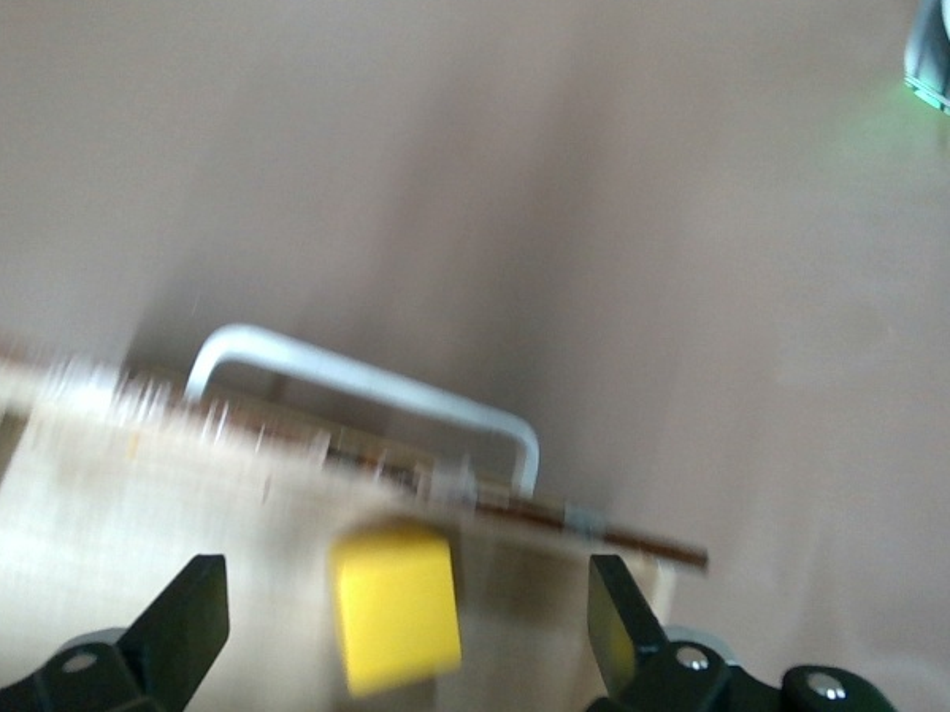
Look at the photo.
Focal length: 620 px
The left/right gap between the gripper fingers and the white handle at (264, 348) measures 11 centimeters left.
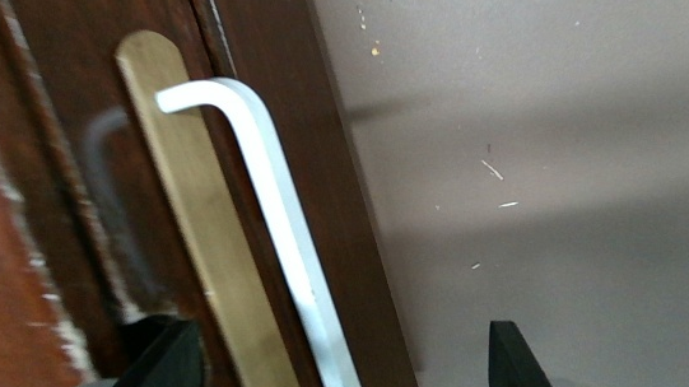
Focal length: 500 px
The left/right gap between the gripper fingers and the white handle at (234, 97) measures 3 centimeters left.
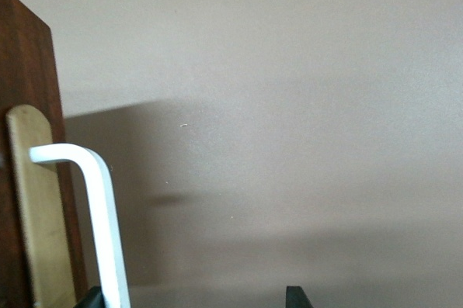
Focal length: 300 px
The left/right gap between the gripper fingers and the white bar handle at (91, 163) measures 5 centimeters left.
